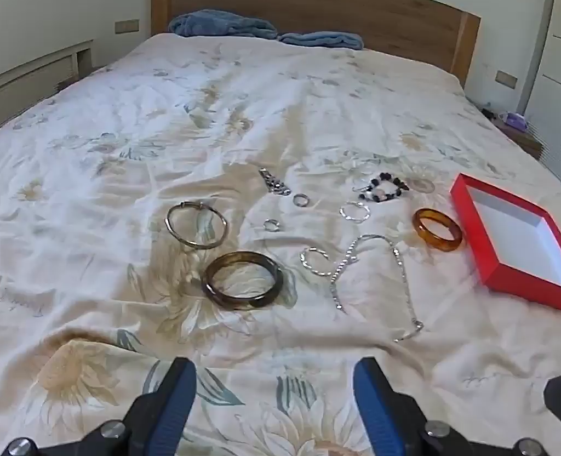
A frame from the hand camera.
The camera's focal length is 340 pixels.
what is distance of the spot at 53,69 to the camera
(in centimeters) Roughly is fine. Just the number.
144
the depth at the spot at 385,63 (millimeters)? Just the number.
1353
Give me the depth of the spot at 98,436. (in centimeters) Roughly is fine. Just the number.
6
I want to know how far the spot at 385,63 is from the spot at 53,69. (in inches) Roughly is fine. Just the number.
69
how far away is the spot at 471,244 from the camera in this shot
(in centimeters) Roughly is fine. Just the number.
39
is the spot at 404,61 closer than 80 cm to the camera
no
